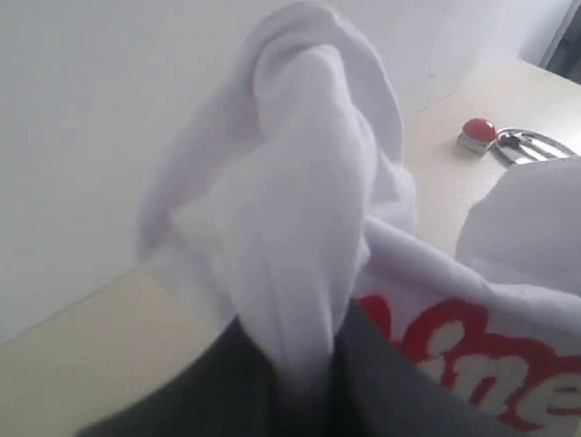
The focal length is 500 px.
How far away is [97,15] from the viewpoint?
0.499 meters

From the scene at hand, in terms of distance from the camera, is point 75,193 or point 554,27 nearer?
point 75,193

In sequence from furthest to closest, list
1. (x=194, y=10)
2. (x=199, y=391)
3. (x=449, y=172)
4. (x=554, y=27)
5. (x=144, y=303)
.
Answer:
(x=554, y=27) > (x=449, y=172) > (x=144, y=303) > (x=194, y=10) > (x=199, y=391)

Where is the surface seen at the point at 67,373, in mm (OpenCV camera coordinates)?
(-279, 194, 642)

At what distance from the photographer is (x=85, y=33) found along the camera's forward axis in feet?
1.643

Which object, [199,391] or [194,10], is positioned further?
[194,10]

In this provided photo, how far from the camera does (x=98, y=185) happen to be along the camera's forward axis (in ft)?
2.053

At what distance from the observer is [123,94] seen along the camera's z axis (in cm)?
57.5

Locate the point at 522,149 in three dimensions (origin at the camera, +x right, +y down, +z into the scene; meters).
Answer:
(0.619, -0.185, 1.315)

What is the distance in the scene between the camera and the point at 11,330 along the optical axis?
65.5 cm

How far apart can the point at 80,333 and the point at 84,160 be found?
25.0cm

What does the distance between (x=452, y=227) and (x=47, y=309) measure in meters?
0.740

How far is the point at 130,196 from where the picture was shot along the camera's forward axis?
680 mm

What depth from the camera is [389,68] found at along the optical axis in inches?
42.22

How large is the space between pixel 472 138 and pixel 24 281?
1.053 metres

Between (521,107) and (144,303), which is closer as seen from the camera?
(144,303)

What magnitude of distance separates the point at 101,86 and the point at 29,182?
129 millimetres

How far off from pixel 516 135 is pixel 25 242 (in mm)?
1232

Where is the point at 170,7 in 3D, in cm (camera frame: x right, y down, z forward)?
(-13.5, -23.6, 55.8)

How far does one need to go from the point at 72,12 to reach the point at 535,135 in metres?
1.264

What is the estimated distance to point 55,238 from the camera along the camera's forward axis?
2.035 feet

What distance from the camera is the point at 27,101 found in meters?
0.494

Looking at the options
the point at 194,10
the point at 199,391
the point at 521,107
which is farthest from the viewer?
the point at 521,107
